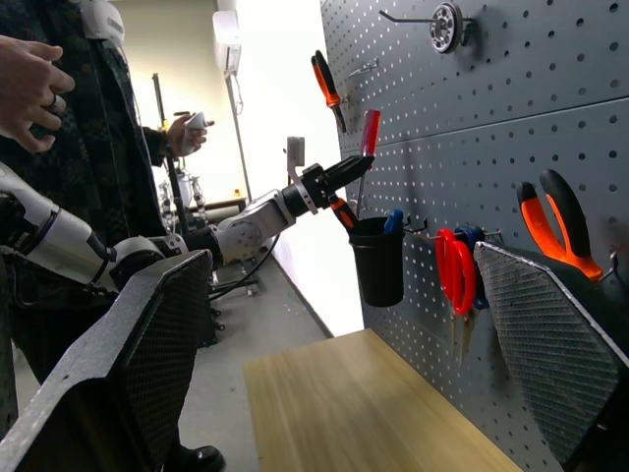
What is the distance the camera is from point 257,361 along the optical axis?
79.4cm

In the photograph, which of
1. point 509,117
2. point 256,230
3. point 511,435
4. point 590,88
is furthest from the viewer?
point 256,230

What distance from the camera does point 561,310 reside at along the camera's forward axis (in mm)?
69

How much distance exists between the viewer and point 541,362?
76 mm

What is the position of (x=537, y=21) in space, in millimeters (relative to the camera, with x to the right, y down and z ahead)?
(178, -170, 305)

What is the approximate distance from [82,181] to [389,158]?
57.6 cm

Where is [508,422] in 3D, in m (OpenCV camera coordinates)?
(0.223, 0.213, 0.437)

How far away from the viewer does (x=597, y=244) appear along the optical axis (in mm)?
291

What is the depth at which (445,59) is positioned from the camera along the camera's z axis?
1.369ft

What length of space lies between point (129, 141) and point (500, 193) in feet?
2.447

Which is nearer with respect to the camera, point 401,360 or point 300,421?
point 300,421

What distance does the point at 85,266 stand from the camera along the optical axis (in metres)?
0.439

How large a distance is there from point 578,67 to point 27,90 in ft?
1.733

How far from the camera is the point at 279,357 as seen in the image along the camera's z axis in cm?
79.2

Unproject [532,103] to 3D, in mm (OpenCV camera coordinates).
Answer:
(185, -111, 325)

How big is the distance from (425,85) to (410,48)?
0.055m

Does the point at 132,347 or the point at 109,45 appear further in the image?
the point at 109,45

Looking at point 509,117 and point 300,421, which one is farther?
point 300,421

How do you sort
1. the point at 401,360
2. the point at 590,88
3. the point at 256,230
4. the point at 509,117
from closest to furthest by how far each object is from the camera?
1. the point at 590,88
2. the point at 509,117
3. the point at 256,230
4. the point at 401,360

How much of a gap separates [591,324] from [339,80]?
2.431 ft

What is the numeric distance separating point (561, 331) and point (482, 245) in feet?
0.121

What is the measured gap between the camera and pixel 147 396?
2.57 inches

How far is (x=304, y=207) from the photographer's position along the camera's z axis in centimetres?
55.0
